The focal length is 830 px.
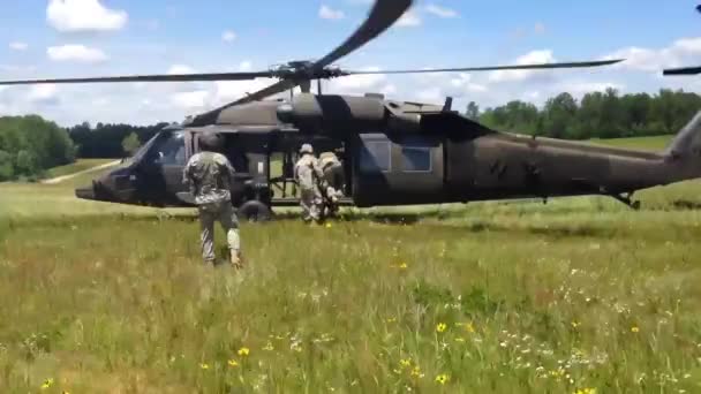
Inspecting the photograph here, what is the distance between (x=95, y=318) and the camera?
6.46 m

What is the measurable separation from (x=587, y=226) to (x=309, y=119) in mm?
5283

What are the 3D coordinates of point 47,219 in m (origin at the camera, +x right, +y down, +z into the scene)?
(-5.95, 0.44, 16.33)

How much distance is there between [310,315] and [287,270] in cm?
198

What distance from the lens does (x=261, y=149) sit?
1578cm

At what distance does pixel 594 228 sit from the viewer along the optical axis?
46.7ft

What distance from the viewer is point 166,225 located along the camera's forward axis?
558 inches

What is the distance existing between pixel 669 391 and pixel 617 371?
0.37m

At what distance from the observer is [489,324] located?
582 cm

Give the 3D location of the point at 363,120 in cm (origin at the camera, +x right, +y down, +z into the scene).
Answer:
(24, -141, 1526)

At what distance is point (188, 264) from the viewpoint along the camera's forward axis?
31.4 feet

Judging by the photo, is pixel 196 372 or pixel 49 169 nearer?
pixel 196 372

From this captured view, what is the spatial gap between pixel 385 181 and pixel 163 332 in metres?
9.91

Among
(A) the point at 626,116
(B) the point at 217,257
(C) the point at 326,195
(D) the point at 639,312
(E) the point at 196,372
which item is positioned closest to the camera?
(E) the point at 196,372

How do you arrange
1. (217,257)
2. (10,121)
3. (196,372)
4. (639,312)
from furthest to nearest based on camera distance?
(10,121)
(217,257)
(639,312)
(196,372)

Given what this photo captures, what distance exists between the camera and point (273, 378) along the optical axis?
4723mm

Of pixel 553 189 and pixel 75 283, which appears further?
pixel 553 189

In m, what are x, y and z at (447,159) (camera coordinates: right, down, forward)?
(1.84, -0.71, 15.64)

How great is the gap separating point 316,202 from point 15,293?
7245 millimetres

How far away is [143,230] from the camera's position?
13.4m

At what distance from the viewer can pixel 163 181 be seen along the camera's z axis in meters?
15.7

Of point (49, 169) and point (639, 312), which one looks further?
point (49, 169)

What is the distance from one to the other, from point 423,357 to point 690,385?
1458 mm
